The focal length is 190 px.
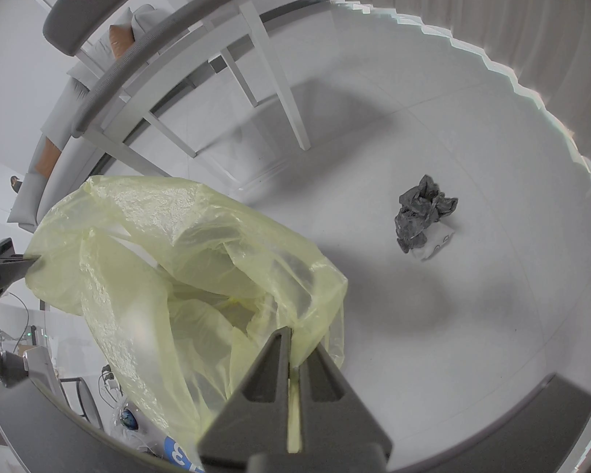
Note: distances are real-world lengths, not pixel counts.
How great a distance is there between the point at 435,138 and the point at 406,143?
97 millimetres

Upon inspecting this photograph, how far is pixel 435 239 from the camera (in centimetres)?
32.2

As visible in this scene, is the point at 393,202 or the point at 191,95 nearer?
the point at 393,202

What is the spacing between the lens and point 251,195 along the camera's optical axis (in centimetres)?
54.8

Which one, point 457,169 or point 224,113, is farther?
point 224,113

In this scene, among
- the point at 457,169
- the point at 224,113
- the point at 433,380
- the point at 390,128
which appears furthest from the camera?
the point at 224,113

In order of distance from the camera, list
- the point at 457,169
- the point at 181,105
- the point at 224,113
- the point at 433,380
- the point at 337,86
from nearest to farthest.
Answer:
1. the point at 433,380
2. the point at 457,169
3. the point at 337,86
4. the point at 224,113
5. the point at 181,105

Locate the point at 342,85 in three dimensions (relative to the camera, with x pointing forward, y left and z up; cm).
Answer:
(57.5, -17.8, 55.7)

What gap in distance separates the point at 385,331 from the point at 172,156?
3.458 ft

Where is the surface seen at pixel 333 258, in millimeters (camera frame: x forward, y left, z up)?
(430, -88, -50)

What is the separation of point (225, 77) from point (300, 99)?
0.67 meters

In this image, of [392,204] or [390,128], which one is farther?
[390,128]

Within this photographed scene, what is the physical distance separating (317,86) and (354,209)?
1.762 ft

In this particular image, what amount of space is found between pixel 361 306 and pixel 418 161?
0.40 meters

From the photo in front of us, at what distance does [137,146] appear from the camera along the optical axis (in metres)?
0.99

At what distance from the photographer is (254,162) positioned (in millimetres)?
582

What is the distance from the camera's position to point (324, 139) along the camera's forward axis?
526 millimetres

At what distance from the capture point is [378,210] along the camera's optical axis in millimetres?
427

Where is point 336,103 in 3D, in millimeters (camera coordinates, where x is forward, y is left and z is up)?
(555, -142, 451)

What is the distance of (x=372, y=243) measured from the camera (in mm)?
413

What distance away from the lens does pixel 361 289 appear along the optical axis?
39.4cm

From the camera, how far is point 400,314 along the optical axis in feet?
1.17

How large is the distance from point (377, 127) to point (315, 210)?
0.32 meters
